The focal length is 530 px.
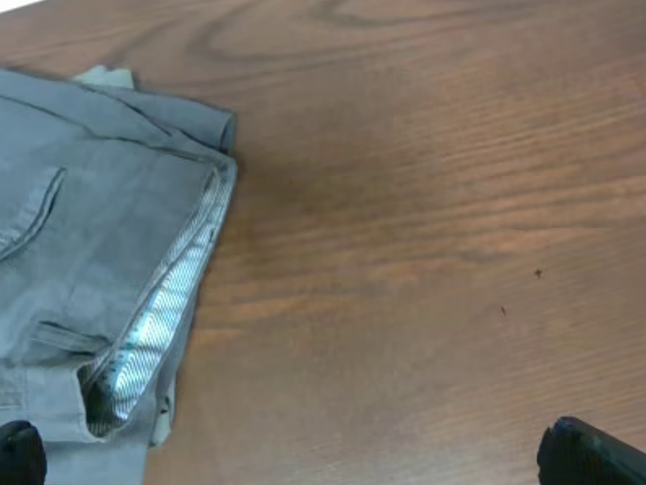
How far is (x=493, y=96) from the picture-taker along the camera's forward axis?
43.2 cm

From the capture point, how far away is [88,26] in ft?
1.549

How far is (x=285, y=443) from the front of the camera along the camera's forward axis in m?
0.358

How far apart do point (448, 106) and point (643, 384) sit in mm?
244

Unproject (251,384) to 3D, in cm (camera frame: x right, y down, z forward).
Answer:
(-5.1, 10.1, 37.0)

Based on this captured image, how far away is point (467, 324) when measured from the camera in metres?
0.377

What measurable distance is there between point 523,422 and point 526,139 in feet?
0.692

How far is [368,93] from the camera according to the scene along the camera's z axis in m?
0.438

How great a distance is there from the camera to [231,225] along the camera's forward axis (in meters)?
0.408

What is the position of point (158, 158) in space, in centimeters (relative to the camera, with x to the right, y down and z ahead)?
(-11.2, -5.7, 35.4)

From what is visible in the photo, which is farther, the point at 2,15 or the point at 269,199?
the point at 2,15

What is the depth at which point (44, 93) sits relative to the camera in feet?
1.265

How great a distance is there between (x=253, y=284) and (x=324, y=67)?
0.632 ft

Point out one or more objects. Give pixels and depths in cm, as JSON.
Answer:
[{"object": "clothes", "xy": [13, 277], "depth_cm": 30.5}]

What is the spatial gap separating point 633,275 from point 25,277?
1.331 feet

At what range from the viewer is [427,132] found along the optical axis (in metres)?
0.425

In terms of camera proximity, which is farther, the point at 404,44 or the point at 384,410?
the point at 404,44

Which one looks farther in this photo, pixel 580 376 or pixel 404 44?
pixel 404 44
